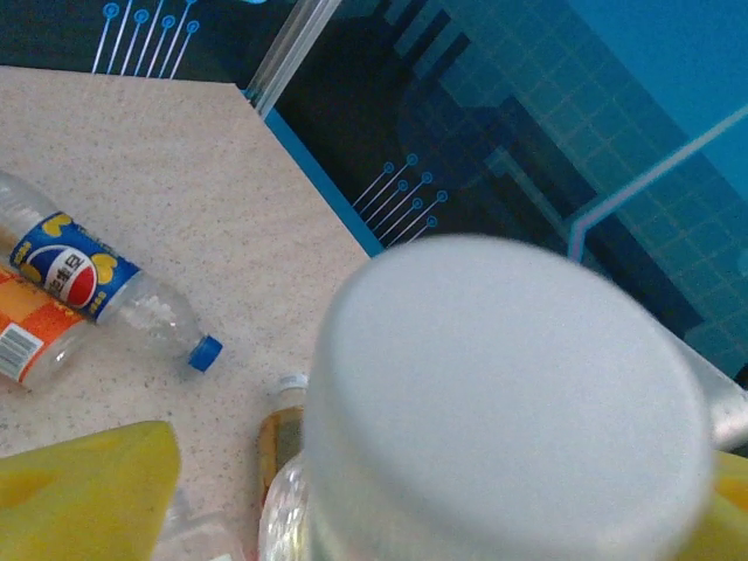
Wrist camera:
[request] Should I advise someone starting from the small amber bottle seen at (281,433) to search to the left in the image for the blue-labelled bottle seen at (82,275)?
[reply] yes
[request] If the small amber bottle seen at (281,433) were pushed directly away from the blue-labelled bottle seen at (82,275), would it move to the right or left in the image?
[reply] right
